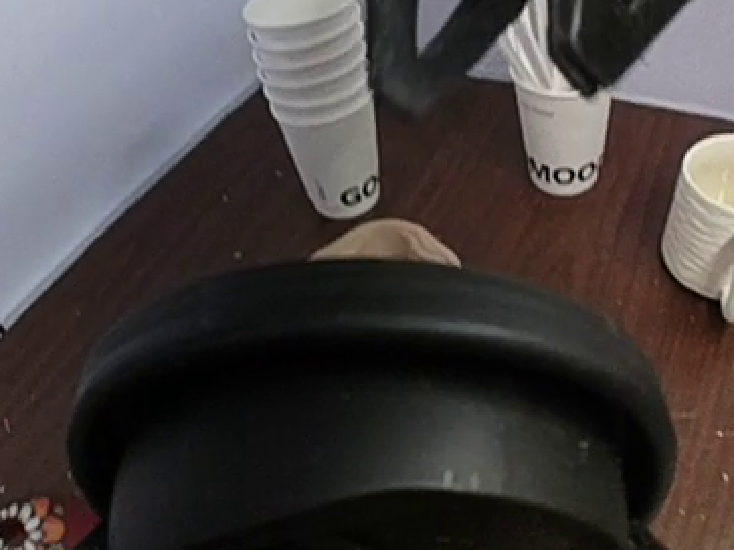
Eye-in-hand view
<question>how far away is the white paper cup at (561,122) from the camera in this shot
In cm, please. Number only.</question>
<answer>51.3</answer>
<question>Compared to 4 centimetres, is the white paper cup at (561,122) wider?</question>
<answer>yes</answer>
<question>Distance from the white paper cup at (561,122) to the cream mug at (732,223)? In cm, please. Number only.</question>
<answer>16.1</answer>
